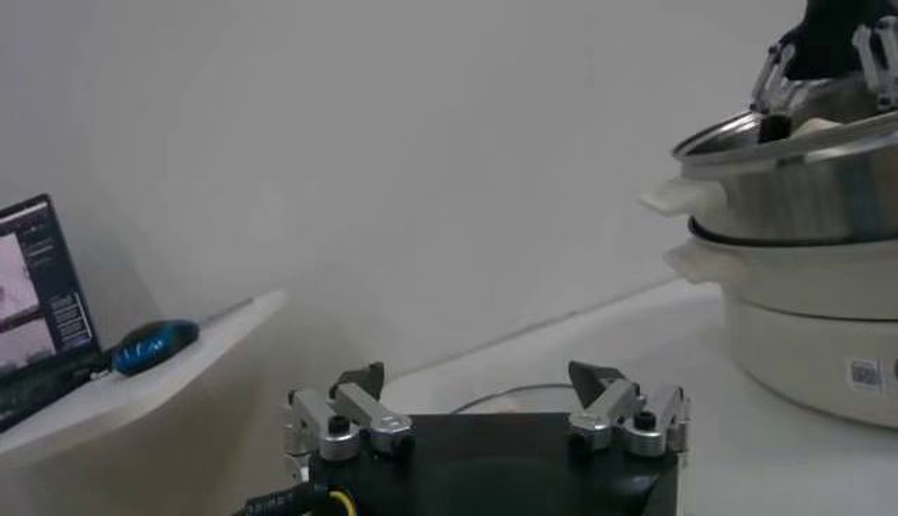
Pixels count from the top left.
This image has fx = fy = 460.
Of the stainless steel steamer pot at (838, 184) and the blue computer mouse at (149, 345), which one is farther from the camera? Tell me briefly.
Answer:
I think the blue computer mouse.
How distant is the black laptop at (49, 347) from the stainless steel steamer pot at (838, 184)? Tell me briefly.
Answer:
They're about 89.6 centimetres apart.
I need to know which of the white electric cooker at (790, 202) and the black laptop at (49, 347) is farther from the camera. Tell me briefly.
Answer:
That would be the black laptop.
